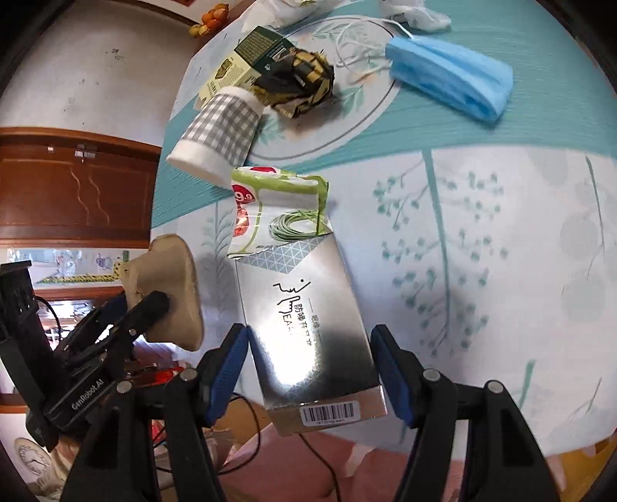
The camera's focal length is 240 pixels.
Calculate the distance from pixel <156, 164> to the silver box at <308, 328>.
235.2 cm.
